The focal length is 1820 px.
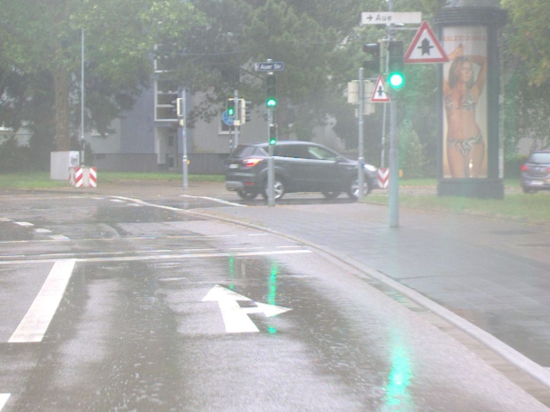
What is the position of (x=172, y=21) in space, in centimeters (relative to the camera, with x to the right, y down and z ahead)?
(-379, -679, 6750)

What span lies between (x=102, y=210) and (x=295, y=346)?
5349 cm

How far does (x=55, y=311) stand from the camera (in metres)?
17.0

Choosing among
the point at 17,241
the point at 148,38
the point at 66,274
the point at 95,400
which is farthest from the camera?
the point at 148,38

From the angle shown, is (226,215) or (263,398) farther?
(226,215)

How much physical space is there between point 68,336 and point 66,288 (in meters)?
5.13

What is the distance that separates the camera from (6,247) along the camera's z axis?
91.3ft

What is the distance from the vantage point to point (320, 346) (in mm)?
13806

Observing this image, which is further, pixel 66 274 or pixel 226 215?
pixel 226 215

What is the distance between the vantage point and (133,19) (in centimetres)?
7118

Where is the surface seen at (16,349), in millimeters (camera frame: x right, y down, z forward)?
(-1937, 1068, 13745)

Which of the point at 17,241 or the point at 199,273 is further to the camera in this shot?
the point at 17,241

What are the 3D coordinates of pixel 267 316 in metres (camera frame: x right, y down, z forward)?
(-0.07, 0.98, 16.32)

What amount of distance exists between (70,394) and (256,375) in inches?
57.7

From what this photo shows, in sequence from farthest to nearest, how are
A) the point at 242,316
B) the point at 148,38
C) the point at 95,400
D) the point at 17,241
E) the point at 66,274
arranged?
1. the point at 148,38
2. the point at 17,241
3. the point at 66,274
4. the point at 242,316
5. the point at 95,400

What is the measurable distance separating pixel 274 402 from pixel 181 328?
4.29 m

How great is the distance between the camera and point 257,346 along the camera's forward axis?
45.6ft

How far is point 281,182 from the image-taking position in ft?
165

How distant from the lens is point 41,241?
29523mm

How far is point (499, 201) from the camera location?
123 feet

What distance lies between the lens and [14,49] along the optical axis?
79779 millimetres

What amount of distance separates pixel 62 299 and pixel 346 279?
3571mm

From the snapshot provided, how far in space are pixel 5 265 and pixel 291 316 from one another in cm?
823
